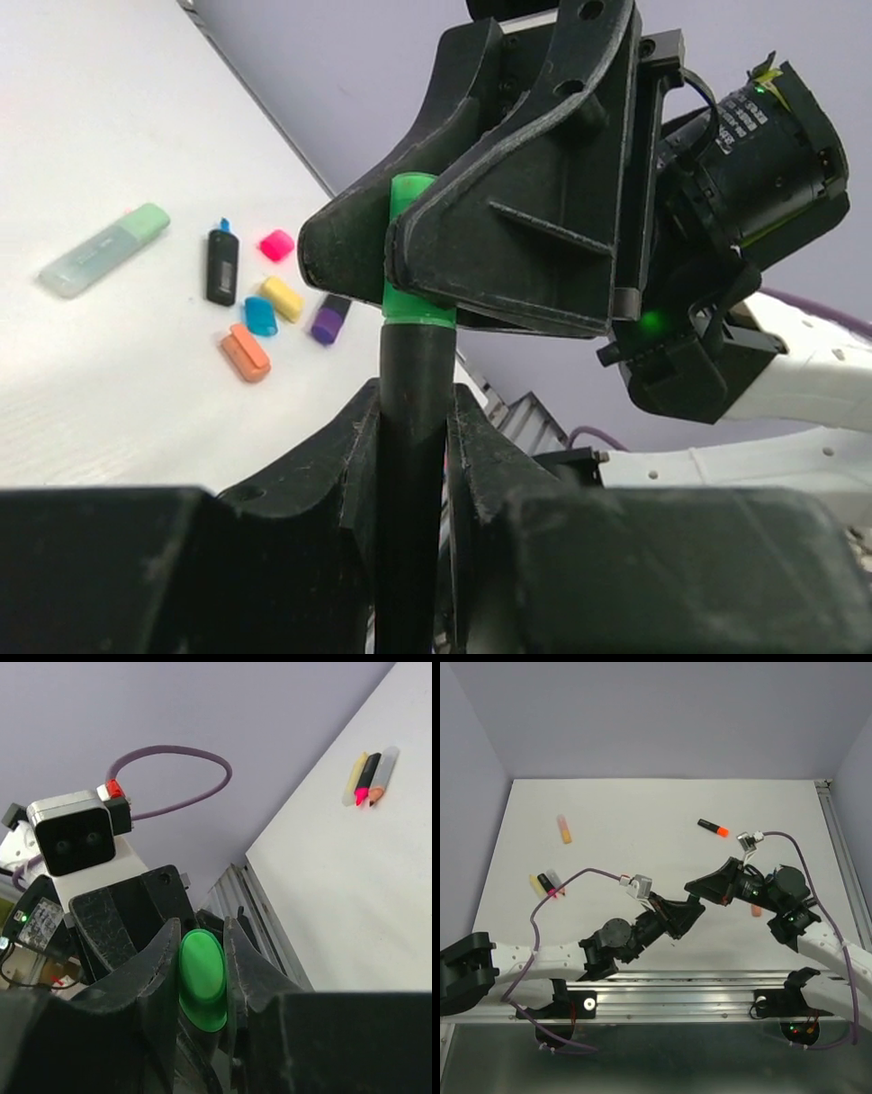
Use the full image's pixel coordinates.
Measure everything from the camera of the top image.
Would you say the pale green highlighter at 105,249 or the uncapped black barrel at 222,262 is farther from the camera?
uncapped black barrel
Tell me how wide the pale green highlighter at 105,249 is. In mm, please.
27
Now find how far the uncapped black barrel at 222,262 is from the pale green highlighter at 105,249. In mm, please.
93
What depth would a depth sensor at the camera report for the black-barrelled highlighter at 413,450, in mm?
115
